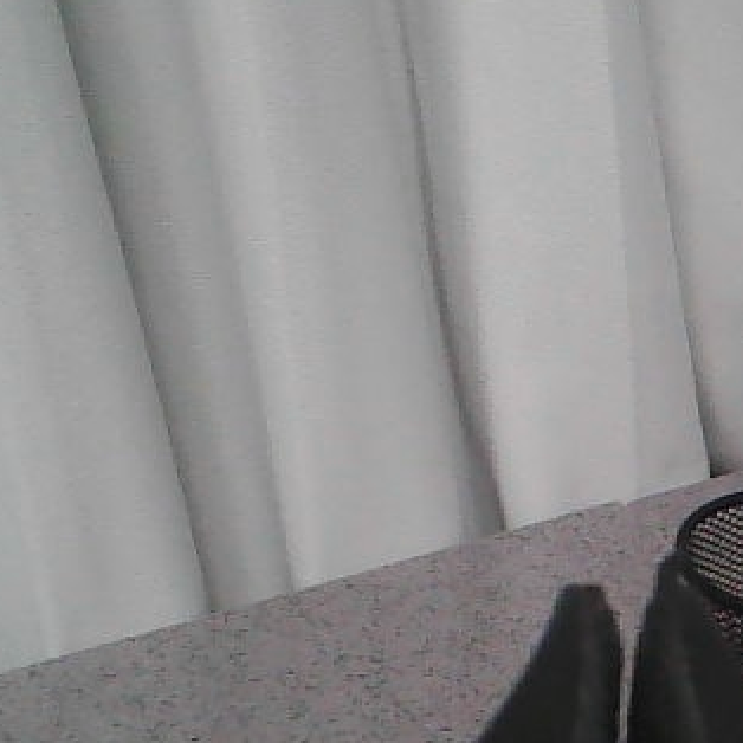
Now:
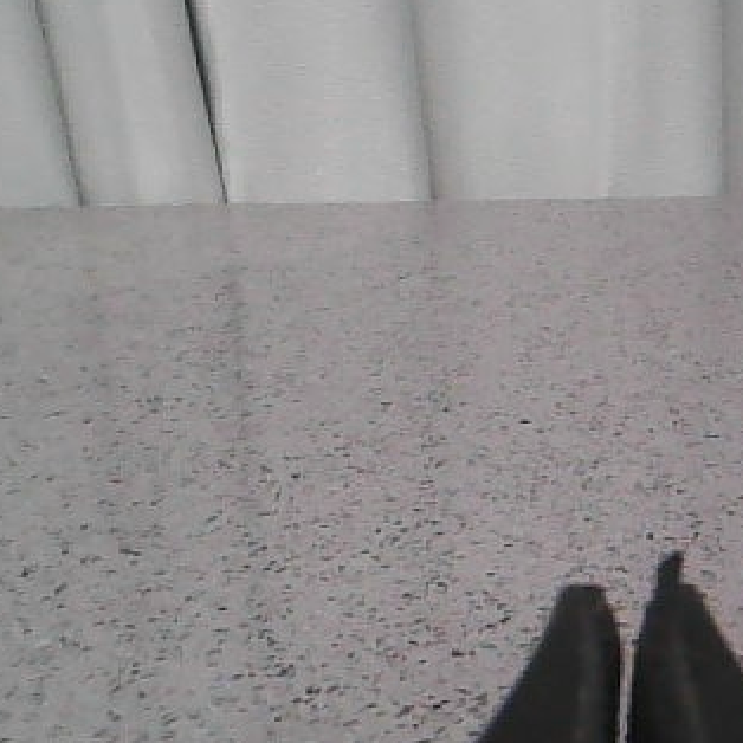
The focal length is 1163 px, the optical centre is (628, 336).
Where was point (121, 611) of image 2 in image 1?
out of view
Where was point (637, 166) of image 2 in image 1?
[93, 617]
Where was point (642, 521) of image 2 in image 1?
out of view
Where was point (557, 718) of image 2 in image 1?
on the gripper
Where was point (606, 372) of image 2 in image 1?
out of view
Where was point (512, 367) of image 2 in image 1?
out of view
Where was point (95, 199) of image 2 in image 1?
out of view
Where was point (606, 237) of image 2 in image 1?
out of view
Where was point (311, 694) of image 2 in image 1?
out of view
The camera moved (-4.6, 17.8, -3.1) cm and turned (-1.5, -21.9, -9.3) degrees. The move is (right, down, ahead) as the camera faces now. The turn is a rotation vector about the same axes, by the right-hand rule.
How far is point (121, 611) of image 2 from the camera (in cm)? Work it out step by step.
In image 1: out of view, so can't triangulate
Estimated depth ≈ 28.5 cm
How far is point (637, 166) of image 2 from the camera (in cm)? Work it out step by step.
In image 1: (93, 617)
Lens distortion: small
Corrected for the turn = (93, 617) rotated by (1.5, 21.9, 9.3) degrees = (540, 513)
Disparity in y = 513 - 166 = 347 px
Pixels from centre = 513 - 336 = 177 px
Depth = (focal length · move down - pixels from centre · move ahead) / disparity = (1163 · 17.8 - 177 · (-3.1)) / 347 = (20701.4 - (-548.7)) / 347 = 21250.1 / 347 = 61.2 cm
